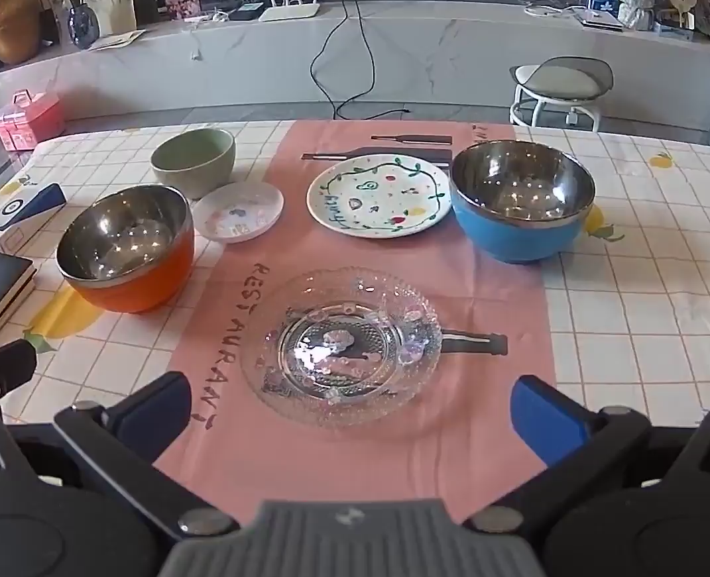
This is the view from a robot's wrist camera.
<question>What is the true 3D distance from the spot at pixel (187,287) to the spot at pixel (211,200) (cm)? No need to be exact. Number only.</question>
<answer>12</answer>
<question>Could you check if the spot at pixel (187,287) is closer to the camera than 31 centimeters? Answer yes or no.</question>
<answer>no</answer>
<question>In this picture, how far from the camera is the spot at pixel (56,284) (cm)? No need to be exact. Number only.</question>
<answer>45</answer>
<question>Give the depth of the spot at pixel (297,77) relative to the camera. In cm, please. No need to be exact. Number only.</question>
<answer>157</answer>
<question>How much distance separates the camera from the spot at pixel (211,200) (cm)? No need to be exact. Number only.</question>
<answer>51</answer>
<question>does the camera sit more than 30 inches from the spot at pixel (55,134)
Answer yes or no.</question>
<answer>yes</answer>
